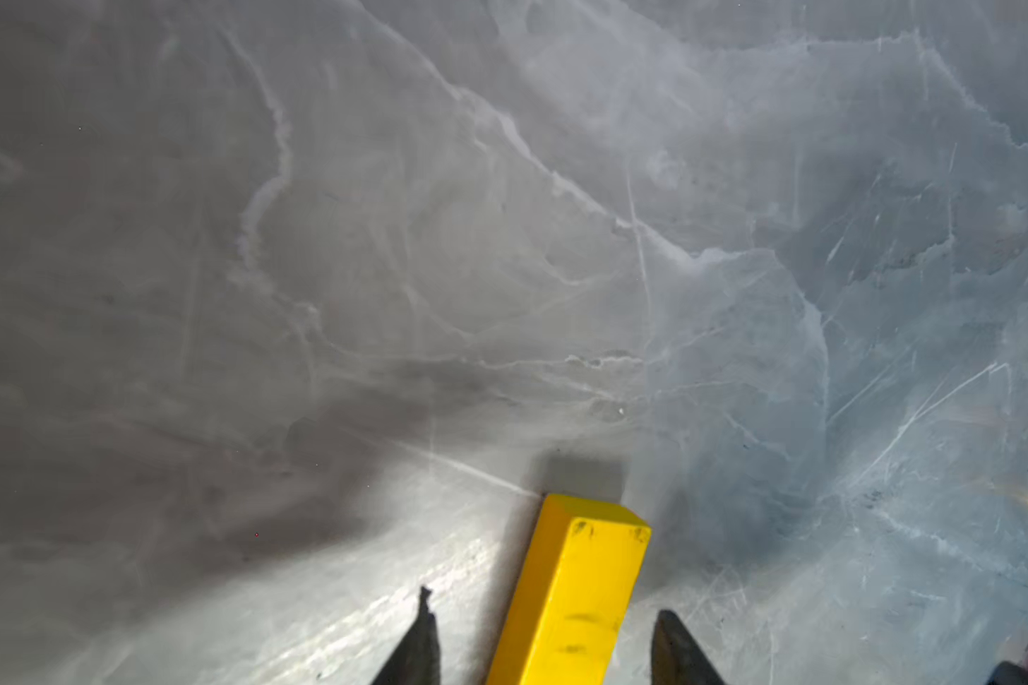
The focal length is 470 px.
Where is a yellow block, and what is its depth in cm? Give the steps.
Pixel: (581, 569)
Endpoints: (499, 641), (604, 675)
Span in the image = √((604 - 499)² + (675 - 641)²) = 110 px
True span ≈ 3.2 cm
Distance = focal length · true span / span in the image = 470 · 3.2 / 110 = 13.7 cm
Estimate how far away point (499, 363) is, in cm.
11.9
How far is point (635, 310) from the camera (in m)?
0.136
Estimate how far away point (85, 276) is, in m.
0.079
